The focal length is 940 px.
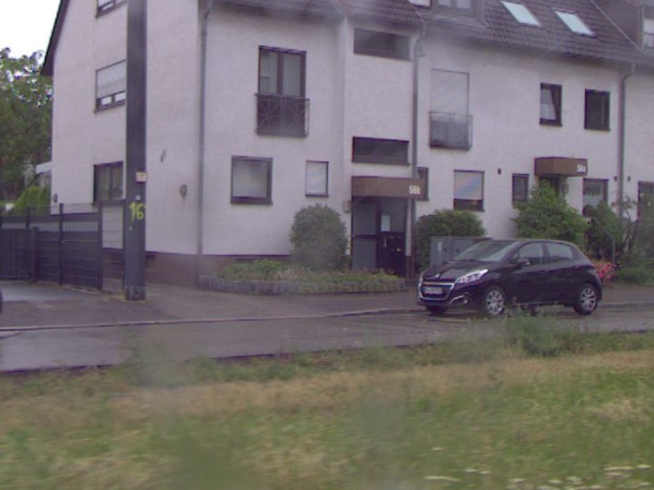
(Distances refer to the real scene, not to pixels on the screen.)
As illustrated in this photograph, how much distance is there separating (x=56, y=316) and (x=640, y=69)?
2400cm

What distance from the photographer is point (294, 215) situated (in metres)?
23.3

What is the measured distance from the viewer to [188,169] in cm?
2290

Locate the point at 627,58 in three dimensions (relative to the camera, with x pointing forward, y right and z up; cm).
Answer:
(3182, 982, 590)

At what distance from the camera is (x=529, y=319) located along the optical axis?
1217 cm

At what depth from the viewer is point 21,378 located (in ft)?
26.5

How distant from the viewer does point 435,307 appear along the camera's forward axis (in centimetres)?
1765

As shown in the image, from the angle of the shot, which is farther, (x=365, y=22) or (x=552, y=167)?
(x=552, y=167)

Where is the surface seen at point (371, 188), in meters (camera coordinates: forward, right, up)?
(25.55, 1.16, 1.46)

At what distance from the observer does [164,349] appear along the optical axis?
9.39m

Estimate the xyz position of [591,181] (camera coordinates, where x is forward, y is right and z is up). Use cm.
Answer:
(3214, 870, 204)

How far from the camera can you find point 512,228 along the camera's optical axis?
28475mm

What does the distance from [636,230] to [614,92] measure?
15.1 ft

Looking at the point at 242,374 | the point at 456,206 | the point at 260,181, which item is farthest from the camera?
the point at 456,206

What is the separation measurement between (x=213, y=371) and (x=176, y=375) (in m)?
0.49

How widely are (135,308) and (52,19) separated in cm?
1785

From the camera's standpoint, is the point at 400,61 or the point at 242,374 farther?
the point at 400,61

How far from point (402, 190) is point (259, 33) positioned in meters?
5.75

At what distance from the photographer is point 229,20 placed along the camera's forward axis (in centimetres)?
2331

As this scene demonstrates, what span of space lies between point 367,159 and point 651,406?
1904 cm

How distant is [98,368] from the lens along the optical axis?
8.78 m

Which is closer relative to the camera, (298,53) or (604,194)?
(298,53)

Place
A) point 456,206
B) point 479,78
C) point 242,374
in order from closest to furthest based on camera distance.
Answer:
point 242,374 → point 456,206 → point 479,78
